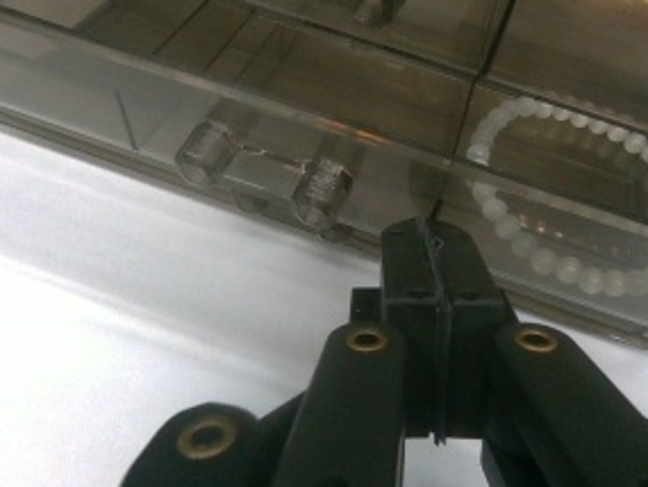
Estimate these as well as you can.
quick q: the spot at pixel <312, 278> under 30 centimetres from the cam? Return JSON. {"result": true}
